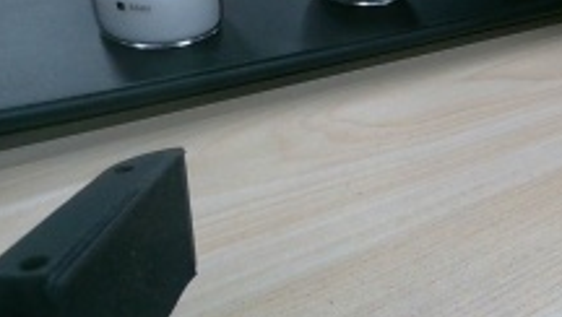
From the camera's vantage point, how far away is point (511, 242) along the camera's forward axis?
0.555ft

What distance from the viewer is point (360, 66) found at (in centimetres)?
26.2

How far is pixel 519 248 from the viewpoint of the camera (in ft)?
0.55

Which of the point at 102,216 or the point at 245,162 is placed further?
the point at 245,162

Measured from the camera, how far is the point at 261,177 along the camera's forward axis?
20.1cm

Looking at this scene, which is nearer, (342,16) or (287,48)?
(287,48)

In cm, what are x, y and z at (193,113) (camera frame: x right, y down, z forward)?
(-3.4, -1.9, 23.5)

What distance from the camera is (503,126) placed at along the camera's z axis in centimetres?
22.0

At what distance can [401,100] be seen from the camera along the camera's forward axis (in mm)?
238

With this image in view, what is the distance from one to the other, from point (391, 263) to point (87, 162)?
11.4cm

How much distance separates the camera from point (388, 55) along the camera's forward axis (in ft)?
0.89

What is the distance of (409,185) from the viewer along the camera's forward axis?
0.19 meters

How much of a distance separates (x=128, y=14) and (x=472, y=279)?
6.95 inches

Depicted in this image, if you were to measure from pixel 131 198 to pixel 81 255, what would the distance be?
0.044ft

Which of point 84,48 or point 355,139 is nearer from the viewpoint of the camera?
point 355,139

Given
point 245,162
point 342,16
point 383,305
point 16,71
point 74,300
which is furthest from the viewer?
point 342,16

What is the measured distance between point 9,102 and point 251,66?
8.9 centimetres

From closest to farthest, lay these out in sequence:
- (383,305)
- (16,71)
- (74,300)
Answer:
(74,300) → (383,305) → (16,71)

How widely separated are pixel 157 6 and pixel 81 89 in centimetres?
4.6

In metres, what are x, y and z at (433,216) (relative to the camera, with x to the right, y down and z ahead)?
(0.050, 0.019, 0.180)

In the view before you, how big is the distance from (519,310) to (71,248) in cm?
12.3

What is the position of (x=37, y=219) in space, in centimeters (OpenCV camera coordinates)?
(-7.3, 1.8, 19.0)

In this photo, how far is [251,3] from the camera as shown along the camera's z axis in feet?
0.98
